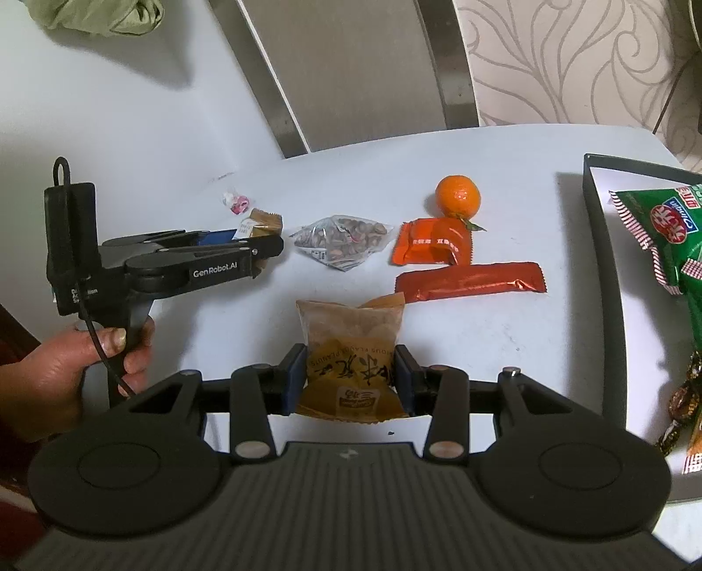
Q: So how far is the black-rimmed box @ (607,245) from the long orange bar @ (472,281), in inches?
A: 4.4
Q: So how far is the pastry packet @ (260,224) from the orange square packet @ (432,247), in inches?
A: 5.8
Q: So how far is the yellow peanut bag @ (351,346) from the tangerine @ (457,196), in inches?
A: 7.7
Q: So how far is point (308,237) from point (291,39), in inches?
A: 15.8
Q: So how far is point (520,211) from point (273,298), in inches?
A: 10.0
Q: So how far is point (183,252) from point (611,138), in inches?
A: 20.5
